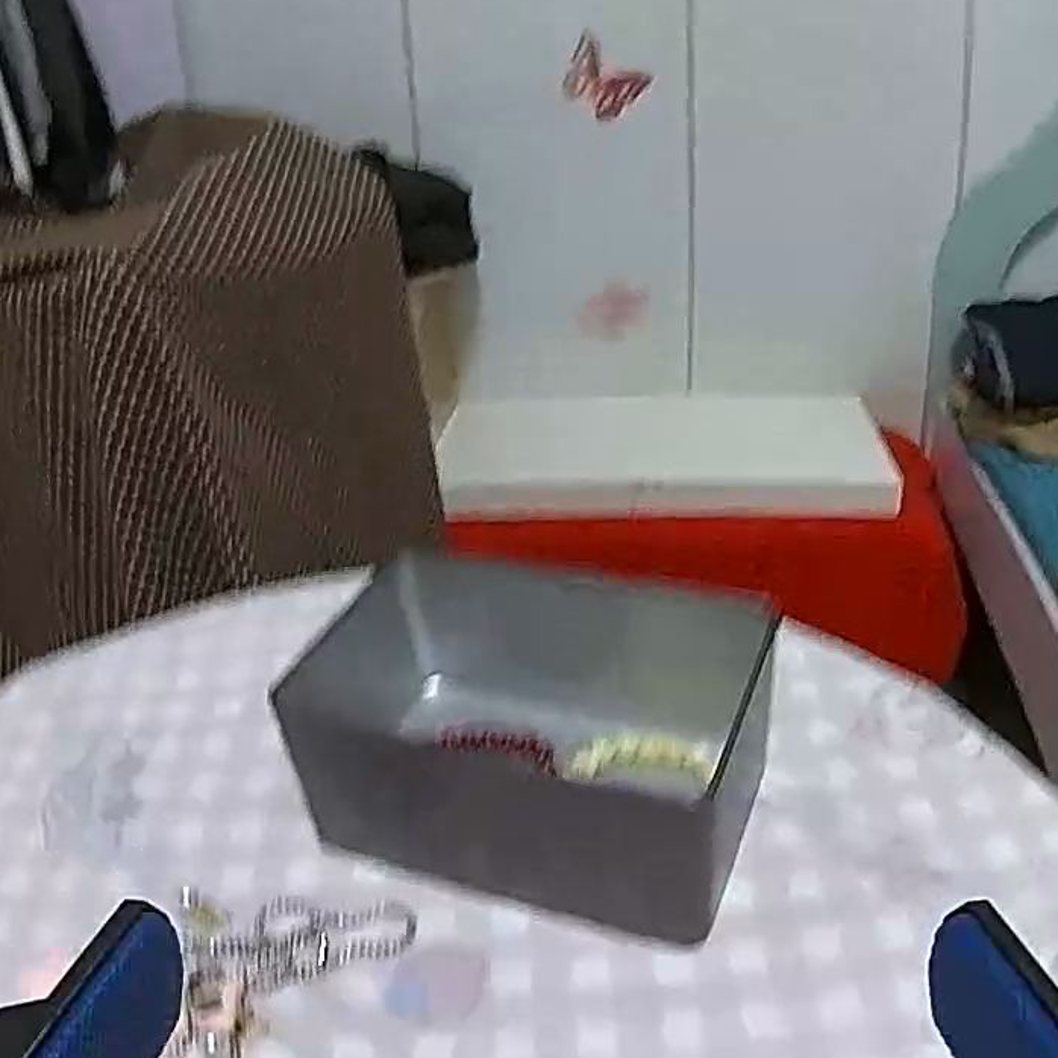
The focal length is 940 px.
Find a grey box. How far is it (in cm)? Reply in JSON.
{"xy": [449, 643], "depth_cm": 36.8}
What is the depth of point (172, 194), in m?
0.712
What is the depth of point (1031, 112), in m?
1.058
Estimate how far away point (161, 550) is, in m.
0.719
